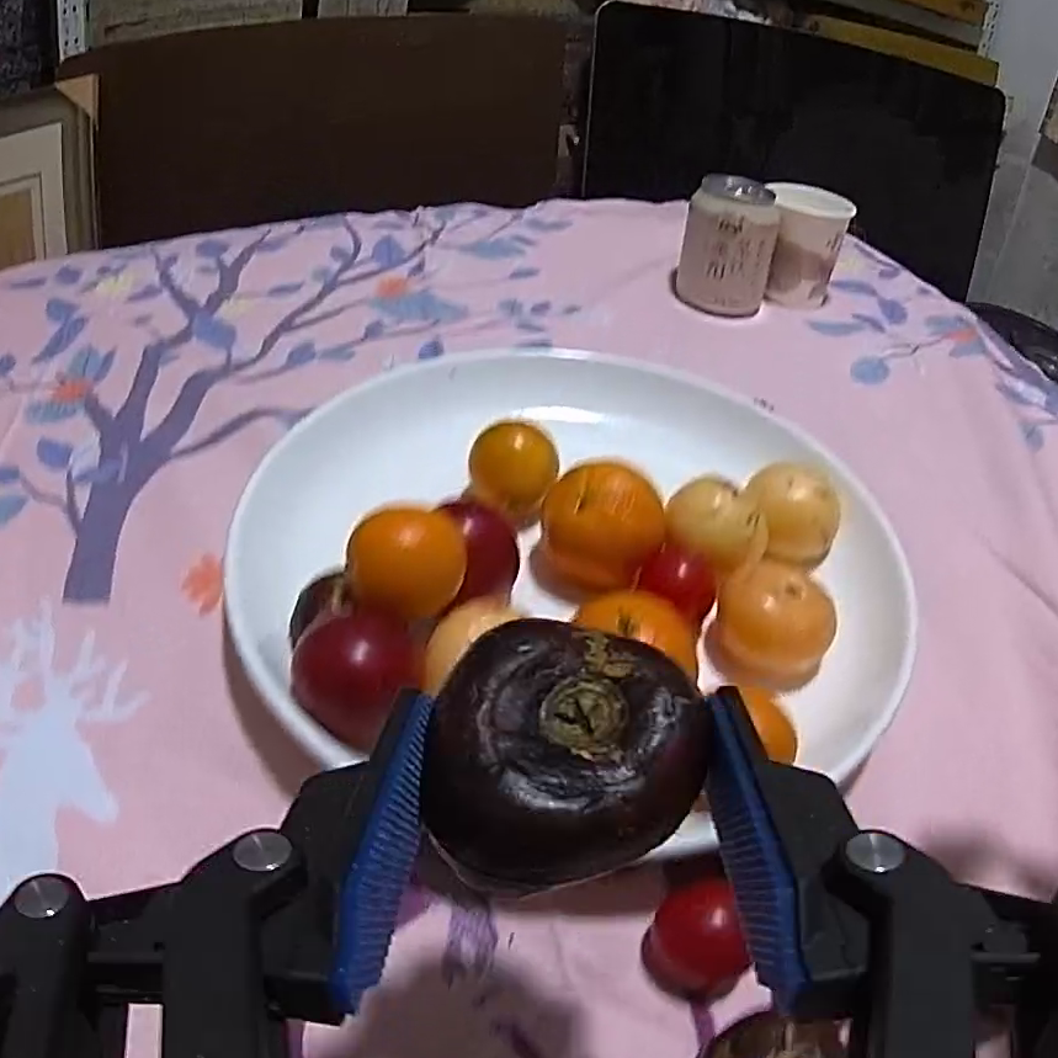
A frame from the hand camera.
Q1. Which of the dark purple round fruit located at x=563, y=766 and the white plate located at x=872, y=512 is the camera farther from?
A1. The white plate, I'd say.

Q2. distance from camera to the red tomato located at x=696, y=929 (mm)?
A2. Around 177 millimeters.

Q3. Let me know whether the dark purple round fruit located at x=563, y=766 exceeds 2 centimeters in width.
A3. yep

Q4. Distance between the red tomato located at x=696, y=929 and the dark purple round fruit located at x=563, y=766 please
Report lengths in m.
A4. It's about 0.109 meters.

